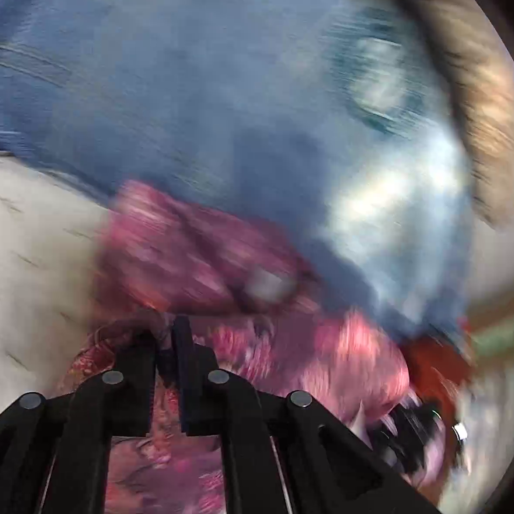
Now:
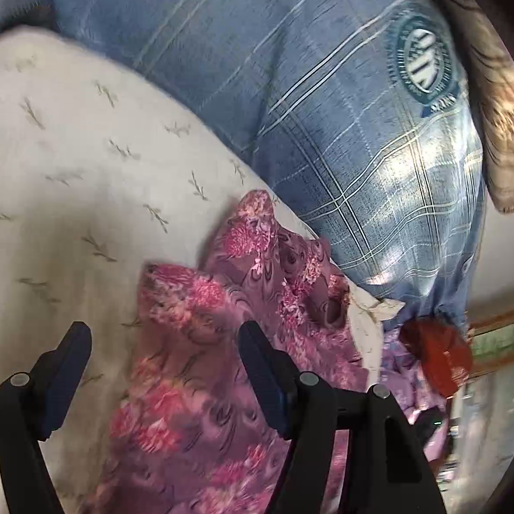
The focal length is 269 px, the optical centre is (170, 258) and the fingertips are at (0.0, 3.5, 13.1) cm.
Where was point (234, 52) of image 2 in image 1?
[139, 126]
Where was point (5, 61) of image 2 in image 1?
out of view
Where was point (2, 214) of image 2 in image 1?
out of view
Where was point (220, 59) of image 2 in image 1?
[125, 137]
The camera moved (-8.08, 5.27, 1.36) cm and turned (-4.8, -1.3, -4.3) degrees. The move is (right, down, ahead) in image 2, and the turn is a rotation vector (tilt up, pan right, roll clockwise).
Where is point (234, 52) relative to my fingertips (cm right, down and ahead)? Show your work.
In image 1: (139, 126)
Lens distortion: too large to triangulate
Depth by eye ~ 18.4 cm
Right of the camera ~ 5.8 cm
Down from the camera ~ -18.5 cm
From the fingertips = (right, down, depth) - fingertips = (5.8, -18.5, 18.4) - (0.0, 3.5, 13.1) = (5.8, -22.0, 5.3) cm
Would closing now pinch that exact spot? no
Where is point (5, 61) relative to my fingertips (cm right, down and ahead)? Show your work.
In image 1: out of view, so can't triangulate
Depth by eye ~ 14.0 cm
Right of the camera ~ -13.2 cm
Down from the camera ~ -15.8 cm
From the fingertips = (right, down, depth) - fingertips = (-13.2, -15.8, 14.0) - (0.0, 3.5, 13.1) = (-13.2, -19.3, 0.9) cm
Would closing now pinch that exact spot? no
